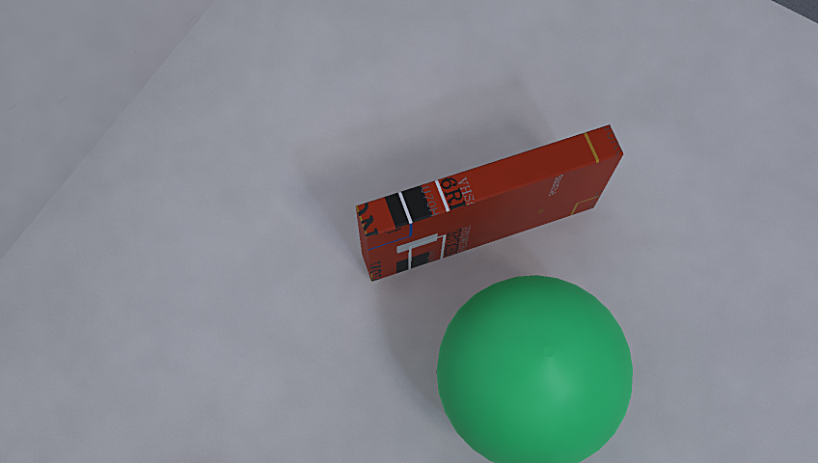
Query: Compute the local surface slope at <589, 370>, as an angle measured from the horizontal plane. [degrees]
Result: 23
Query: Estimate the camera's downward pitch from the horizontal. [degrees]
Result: 70
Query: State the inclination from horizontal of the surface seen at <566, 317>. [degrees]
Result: 23
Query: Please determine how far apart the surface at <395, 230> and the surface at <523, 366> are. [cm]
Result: 7.3
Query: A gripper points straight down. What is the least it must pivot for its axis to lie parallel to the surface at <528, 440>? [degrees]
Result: 40
